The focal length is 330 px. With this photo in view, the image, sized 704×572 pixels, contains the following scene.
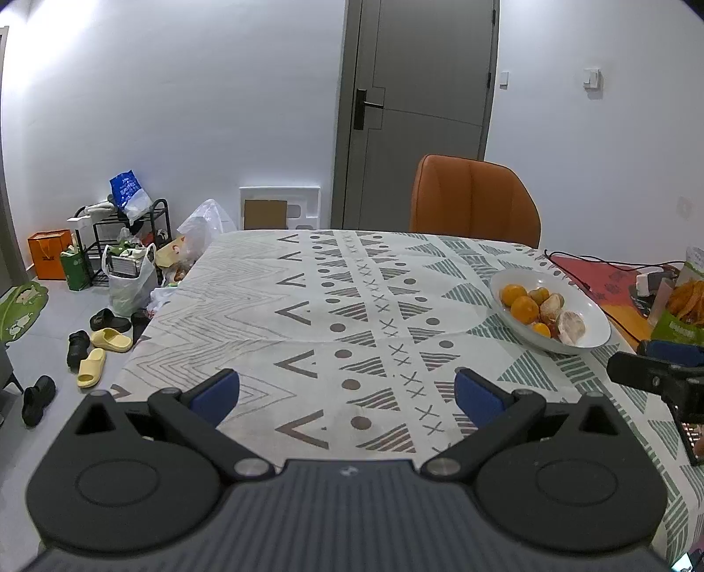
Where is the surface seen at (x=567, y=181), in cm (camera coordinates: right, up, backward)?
(92.1, 47.5, -109.6)

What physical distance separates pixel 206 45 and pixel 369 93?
3.193 ft

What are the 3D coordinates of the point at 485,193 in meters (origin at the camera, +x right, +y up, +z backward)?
(0.433, 0.318, -0.945)

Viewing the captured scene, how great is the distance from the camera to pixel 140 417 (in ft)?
0.249

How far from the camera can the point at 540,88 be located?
113.7 centimetres

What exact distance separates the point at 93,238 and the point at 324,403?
7.273 feet

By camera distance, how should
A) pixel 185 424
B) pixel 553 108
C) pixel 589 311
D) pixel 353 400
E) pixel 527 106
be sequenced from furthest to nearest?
pixel 527 106 → pixel 553 108 → pixel 589 311 → pixel 353 400 → pixel 185 424

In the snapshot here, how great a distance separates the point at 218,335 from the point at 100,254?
2056 millimetres

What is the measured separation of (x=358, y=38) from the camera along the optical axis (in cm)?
137.0

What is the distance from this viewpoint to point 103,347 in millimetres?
1266

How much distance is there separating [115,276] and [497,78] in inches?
95.91

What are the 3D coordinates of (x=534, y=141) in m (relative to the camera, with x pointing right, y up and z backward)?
(0.899, 0.738, -1.276)

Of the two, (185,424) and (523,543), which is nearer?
(523,543)

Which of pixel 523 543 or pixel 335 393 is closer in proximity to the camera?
pixel 523 543

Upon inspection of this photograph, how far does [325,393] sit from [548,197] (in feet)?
4.672

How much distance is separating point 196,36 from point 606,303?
2.117m

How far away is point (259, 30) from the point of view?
1.284m

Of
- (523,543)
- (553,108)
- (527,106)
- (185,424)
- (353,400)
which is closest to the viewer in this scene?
(523,543)

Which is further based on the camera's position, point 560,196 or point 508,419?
point 560,196

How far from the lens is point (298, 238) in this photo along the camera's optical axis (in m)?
0.625

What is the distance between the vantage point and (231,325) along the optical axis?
37.4 centimetres

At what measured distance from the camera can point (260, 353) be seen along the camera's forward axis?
1.114ft

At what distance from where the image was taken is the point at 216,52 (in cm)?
131.4
